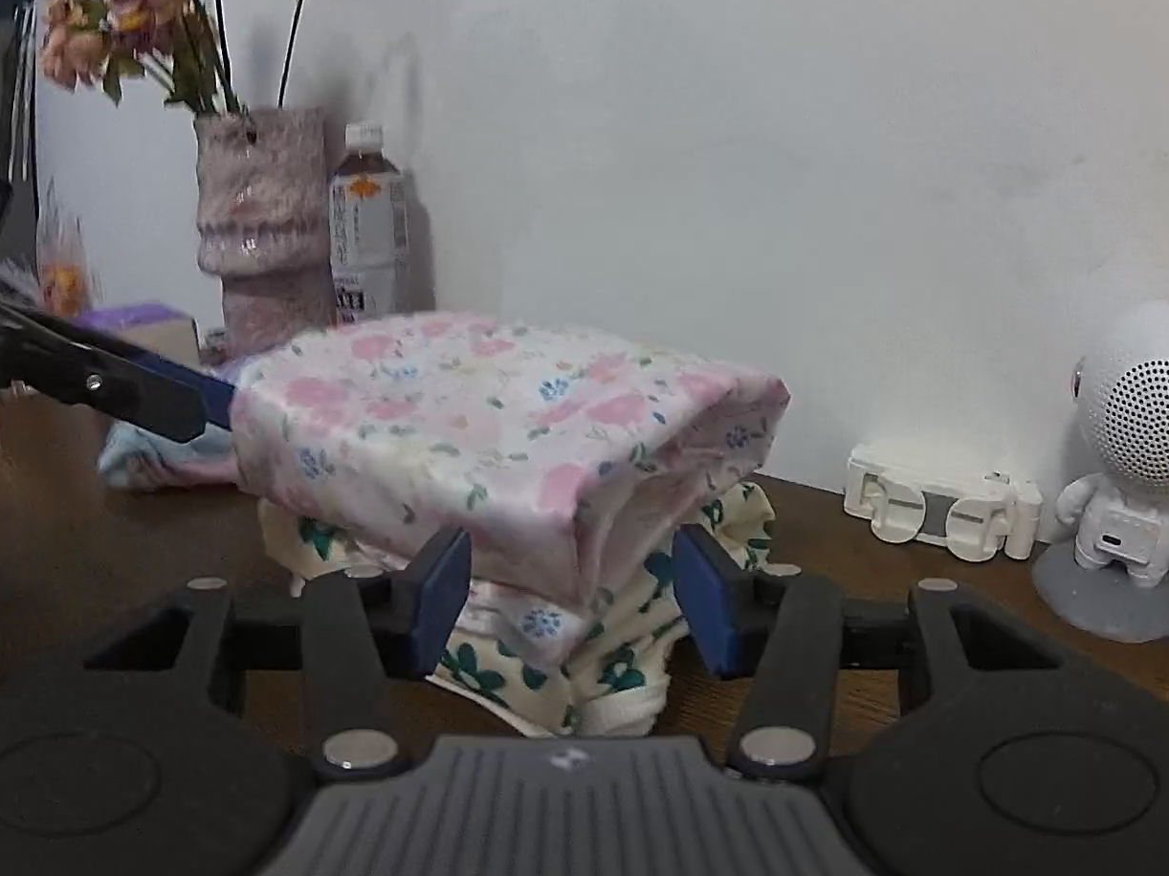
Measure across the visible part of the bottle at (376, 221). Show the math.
Actual size ≈ 6.1 cm
Endpoints: (329, 223), (406, 221)
Size in the image = √((406 − 329)² + (223 − 221)²) = 77 px
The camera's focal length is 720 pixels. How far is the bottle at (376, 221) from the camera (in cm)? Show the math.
Depth = focal length × actual size / size in the image = 720 × 6.1 / 77 = 57.0 cm
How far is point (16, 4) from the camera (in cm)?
214.0
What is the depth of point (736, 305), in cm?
41.0
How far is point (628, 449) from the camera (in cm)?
17.5
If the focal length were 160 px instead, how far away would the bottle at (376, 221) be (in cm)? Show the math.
Depth = focal length × actual size / size in the image = 160 × 6.1 / 77 = 12.7 cm
